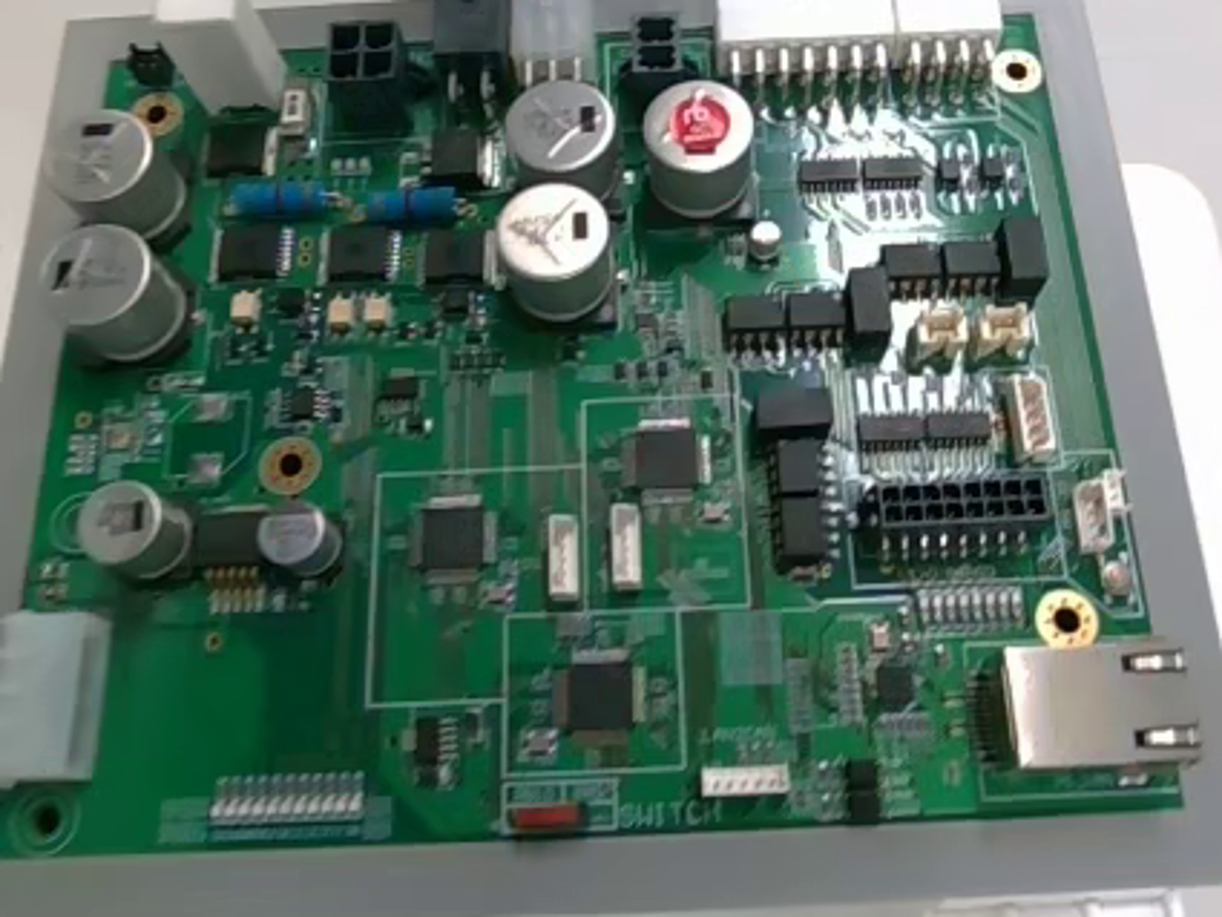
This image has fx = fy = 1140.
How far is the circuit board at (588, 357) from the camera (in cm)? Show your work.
Real size ≈ 12.7 cm
Edge pixels: (582, 63), (599, 839)
Size in the image = √((599 - 582)² + (839 - 63)²) = 776 px
Depth = focal length · real size / size in the image = 1140 · 12.7 / 776 = 18.7 cm
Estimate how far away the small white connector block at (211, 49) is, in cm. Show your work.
Real size ≈ 1.6 cm
Edge pixels: (178, 70), (259, 21)
Size in the image = √((259 - 178)² + (70 - 21)²) = 95 px
Depth = focal length · real size / size in the image = 1140 · 1.6 / 95 = 19.2 cm
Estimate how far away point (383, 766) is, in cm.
16.3
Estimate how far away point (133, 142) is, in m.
0.182
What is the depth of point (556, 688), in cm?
16.6
